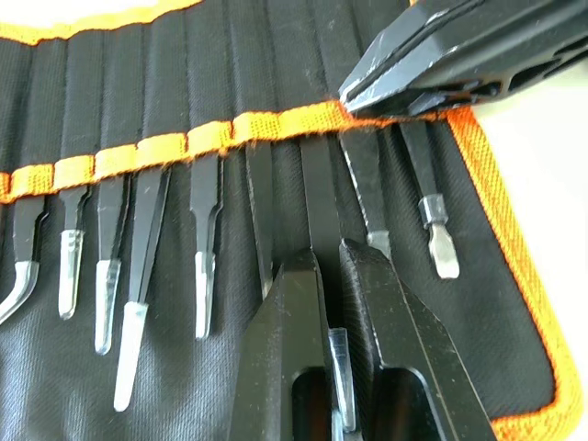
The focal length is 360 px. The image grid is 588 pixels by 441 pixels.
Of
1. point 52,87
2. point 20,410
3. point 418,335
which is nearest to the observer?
point 418,335

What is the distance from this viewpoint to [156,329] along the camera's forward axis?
0.332 feet

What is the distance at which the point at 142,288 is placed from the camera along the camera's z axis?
103mm

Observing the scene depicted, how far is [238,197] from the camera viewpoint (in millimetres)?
108

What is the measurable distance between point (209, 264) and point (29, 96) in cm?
9.6

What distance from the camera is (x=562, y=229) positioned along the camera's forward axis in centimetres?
10.1

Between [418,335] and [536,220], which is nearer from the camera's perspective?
[418,335]

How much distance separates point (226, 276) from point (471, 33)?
0.084m

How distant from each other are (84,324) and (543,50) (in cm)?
13.8

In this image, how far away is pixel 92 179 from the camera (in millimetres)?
114

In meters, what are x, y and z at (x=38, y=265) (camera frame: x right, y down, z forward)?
(-0.080, 0.014, 0.111)

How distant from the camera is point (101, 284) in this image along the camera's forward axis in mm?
106

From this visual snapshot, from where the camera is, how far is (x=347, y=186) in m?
0.106

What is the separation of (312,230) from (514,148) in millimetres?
68

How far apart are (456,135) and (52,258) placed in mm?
131

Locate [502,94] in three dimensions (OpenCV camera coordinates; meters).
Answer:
(0.054, -0.033, 0.093)

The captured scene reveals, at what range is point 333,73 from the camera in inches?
4.52

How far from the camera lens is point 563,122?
0.366ft

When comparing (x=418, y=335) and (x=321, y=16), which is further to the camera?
(x=321, y=16)

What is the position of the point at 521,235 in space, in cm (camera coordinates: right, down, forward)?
(6.3, 0.5, 10.0)

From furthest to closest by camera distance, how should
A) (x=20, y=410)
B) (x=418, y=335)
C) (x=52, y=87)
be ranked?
(x=52, y=87) → (x=20, y=410) → (x=418, y=335)

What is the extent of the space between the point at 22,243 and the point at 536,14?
0.493 ft

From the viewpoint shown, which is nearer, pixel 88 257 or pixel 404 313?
pixel 404 313
